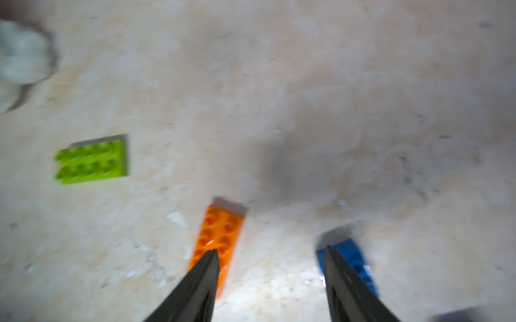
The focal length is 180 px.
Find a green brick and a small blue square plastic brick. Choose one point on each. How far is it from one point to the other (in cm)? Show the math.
Green brick: at (90, 162), depth ≈ 15.9 cm
Small blue square plastic brick: at (346, 247), depth ≈ 13.4 cm
Offset in the image plane ≈ 22.1 cm
Depth offset = 15.9 - 13.4 = 2.5 cm
Total distance = sqrt(offset in the image plane^2 + depth offset^2) = sqrt(22.1^2 + 2.5^2) = 22.2 cm
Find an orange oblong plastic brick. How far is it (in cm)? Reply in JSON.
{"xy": [221, 227], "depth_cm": 14.1}
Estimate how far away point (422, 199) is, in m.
0.134
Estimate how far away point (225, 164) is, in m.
0.154
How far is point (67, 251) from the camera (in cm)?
17.0
